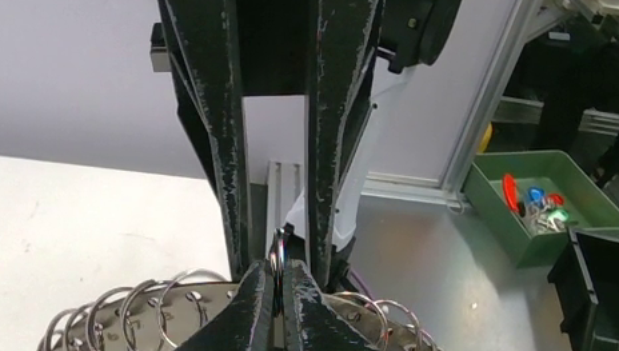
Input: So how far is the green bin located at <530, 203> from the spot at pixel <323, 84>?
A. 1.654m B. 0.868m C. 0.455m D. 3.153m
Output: B
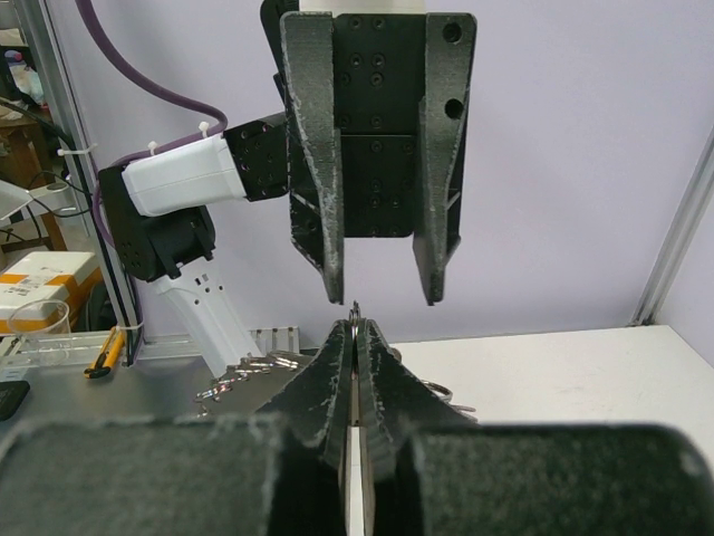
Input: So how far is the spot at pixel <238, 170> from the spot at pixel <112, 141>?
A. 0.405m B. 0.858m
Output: A
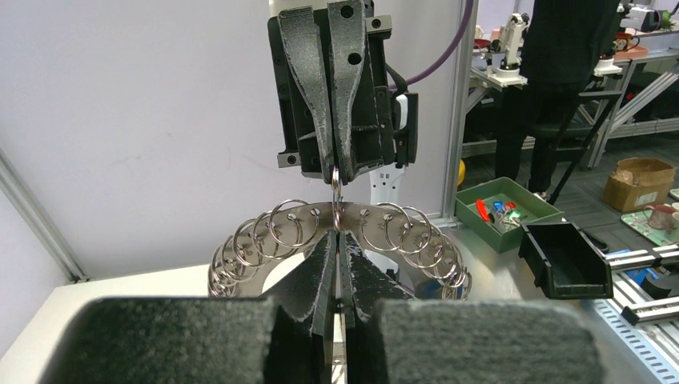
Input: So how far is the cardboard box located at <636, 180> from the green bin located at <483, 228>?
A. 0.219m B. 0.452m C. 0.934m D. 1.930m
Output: D
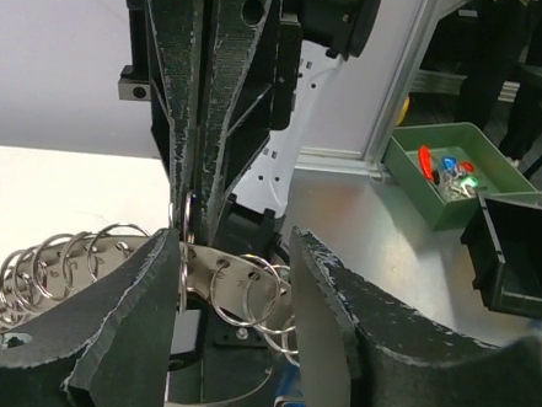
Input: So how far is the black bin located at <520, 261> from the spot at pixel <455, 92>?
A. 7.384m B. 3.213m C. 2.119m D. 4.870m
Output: C
